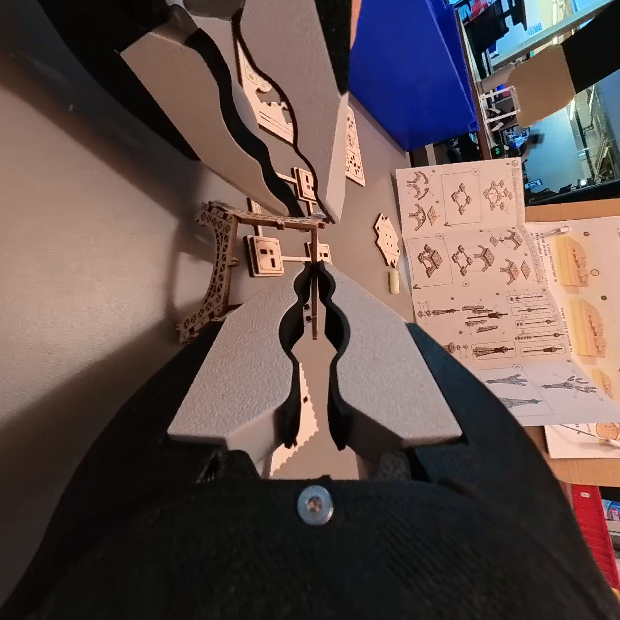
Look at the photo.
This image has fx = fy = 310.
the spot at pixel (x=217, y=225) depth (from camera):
137 mm
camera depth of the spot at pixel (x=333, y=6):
87 mm
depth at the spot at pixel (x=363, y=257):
301 mm
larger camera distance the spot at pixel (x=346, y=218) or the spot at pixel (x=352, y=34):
the spot at pixel (x=346, y=218)
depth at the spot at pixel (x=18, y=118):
107 mm
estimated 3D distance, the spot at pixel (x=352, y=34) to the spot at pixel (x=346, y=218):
188 mm
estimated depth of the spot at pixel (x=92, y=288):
119 mm
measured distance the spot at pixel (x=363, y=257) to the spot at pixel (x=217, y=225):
189 mm
